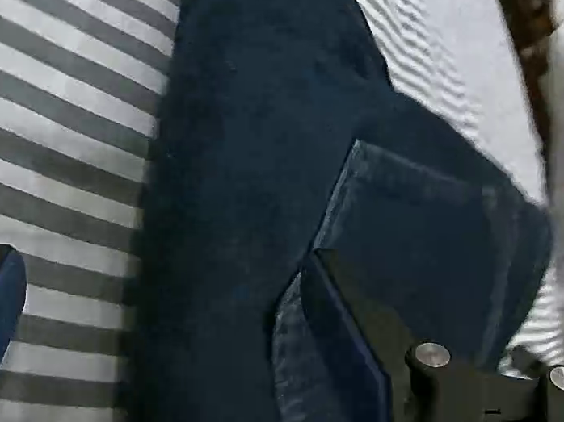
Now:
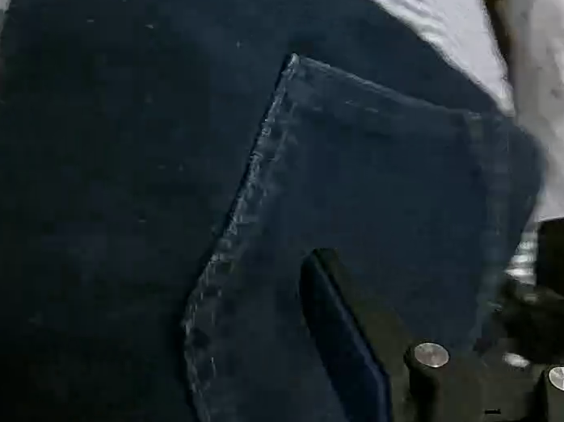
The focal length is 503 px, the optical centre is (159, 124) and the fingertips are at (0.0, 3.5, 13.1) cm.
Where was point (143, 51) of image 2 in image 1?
[249, 136]
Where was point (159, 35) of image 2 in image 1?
[260, 123]
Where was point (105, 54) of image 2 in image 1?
[221, 139]
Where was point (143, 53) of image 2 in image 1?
[249, 138]
